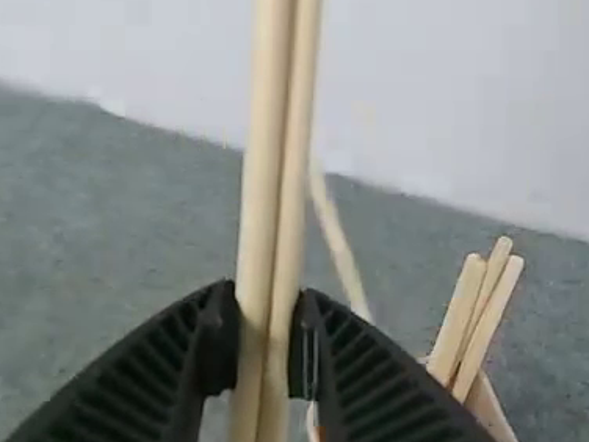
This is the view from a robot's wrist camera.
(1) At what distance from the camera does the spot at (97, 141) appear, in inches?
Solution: It's 23.4in away.
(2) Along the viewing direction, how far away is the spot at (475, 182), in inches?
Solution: About 21.5in from the camera.
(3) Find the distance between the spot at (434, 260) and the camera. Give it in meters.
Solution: I'd estimate 0.521m.
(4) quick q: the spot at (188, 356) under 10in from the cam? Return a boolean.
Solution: True
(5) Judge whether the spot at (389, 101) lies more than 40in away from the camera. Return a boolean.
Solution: False
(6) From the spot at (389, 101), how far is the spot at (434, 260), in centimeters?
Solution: Around 12.3cm.
